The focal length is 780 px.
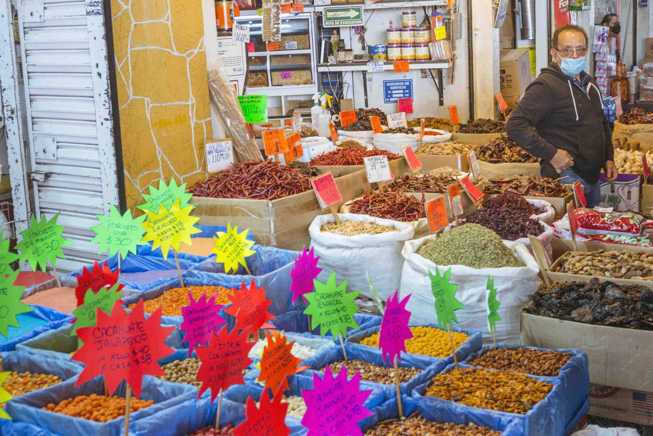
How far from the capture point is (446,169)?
17.8 feet

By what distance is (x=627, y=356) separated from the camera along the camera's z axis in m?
2.91

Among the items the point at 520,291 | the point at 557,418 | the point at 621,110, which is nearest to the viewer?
the point at 557,418

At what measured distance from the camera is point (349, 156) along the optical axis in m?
5.61

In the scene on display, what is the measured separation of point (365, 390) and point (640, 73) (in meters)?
10.7

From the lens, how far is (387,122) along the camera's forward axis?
7182mm

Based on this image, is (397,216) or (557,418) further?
(397,216)

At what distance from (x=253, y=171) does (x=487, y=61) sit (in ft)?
14.0

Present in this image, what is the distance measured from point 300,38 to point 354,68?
64 cm

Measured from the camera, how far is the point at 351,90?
8.37 meters

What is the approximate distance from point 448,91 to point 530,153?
3.24m

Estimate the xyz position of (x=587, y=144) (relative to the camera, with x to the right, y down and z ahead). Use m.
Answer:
(1.73, -0.49, 5.05)

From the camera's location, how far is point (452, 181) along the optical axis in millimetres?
5077

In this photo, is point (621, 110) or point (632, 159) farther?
point (621, 110)

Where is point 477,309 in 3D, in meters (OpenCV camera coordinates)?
(0.67, 0.41, 3.44)

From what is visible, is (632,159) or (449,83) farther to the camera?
(449,83)

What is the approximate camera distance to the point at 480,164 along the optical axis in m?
5.95

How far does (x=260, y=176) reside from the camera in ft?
15.7

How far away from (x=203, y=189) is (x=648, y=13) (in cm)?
1149

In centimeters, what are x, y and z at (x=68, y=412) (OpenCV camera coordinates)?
(-83, 63, 266)

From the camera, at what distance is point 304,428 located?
2466 millimetres

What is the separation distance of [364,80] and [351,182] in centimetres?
340

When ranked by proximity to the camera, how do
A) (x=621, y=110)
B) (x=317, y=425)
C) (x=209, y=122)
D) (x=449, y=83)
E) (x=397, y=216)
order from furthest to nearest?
(x=621, y=110), (x=449, y=83), (x=209, y=122), (x=397, y=216), (x=317, y=425)
